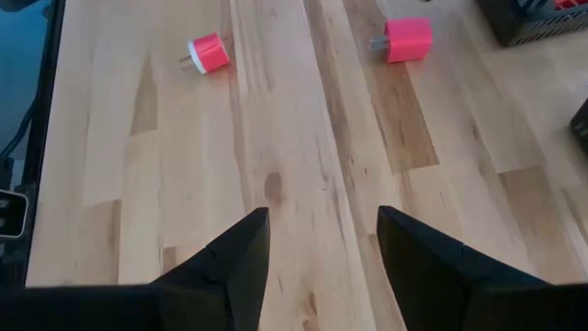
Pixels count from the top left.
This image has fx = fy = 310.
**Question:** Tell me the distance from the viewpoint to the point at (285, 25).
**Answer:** 0.360 m

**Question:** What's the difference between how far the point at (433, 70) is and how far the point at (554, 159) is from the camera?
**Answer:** 0.047 m

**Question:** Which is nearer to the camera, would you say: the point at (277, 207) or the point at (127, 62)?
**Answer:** the point at (277, 207)

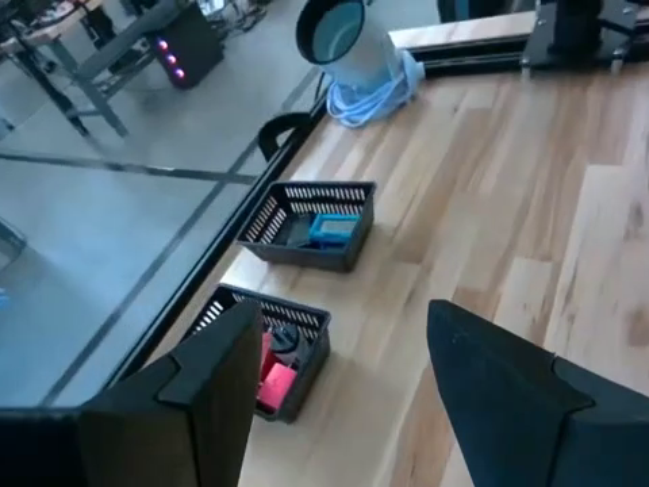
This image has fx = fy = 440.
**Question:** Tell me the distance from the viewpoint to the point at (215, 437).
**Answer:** 0.069 m

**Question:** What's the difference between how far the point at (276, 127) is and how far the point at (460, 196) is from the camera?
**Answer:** 0.208 m

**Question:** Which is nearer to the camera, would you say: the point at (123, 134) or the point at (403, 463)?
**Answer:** the point at (403, 463)

